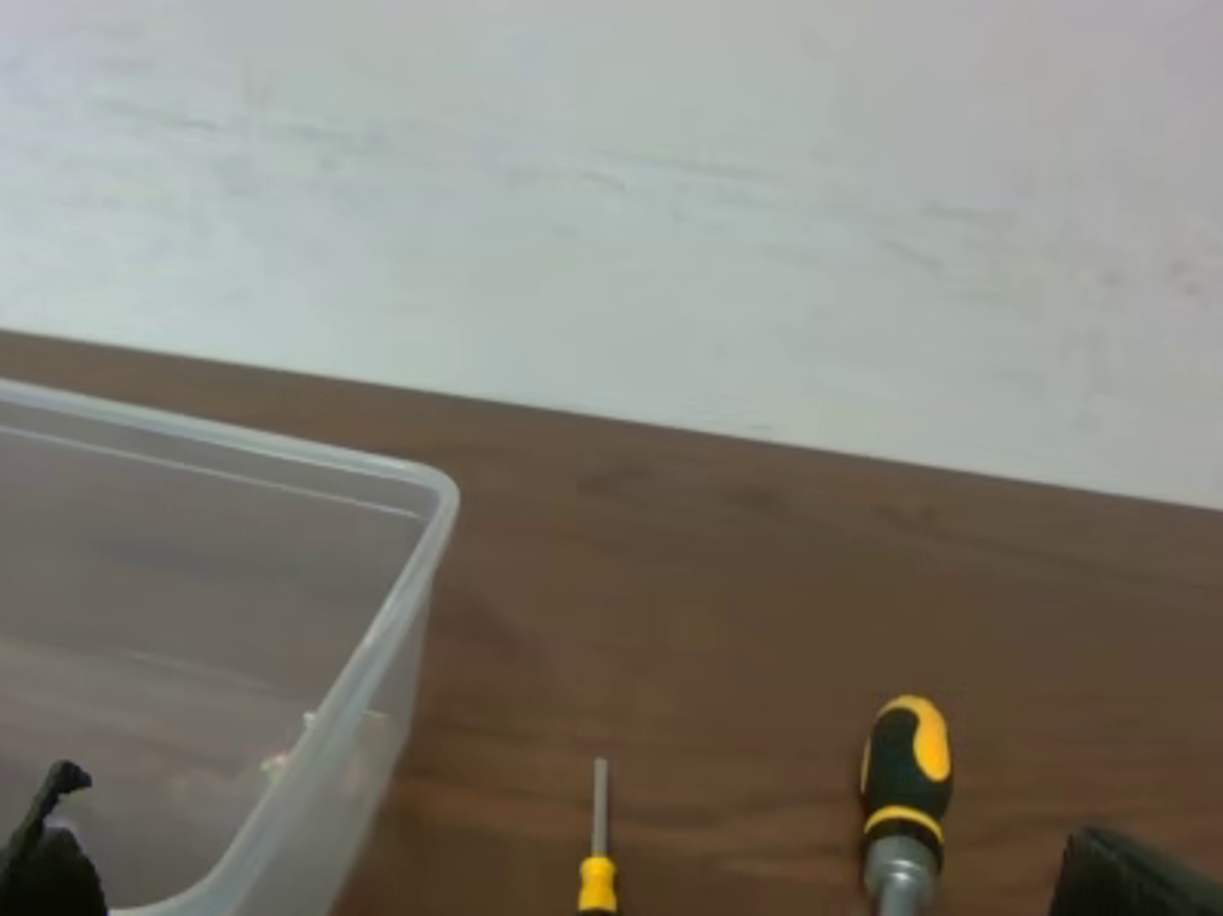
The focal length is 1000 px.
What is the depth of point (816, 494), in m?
0.572
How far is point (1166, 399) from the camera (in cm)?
59.4
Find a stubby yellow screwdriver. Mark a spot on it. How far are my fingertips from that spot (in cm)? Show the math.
Where the fingertips would meet: pixel (565, 912), depth ≈ 9.5 cm
Stubby yellow screwdriver: pixel (905, 752), depth ≈ 34.4 cm
Forward = object depth - fingertip depth = 34.4 - 9.5 = 24.9 cm
Right of the fingertips ≈ 11.7 cm
Down from the fingertips ≈ 3.6 cm
Total distance = √(forward² + right² + down²) = √(24.9² + 11.7² + 3.6²) = 27.7 cm
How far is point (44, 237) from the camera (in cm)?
58.3
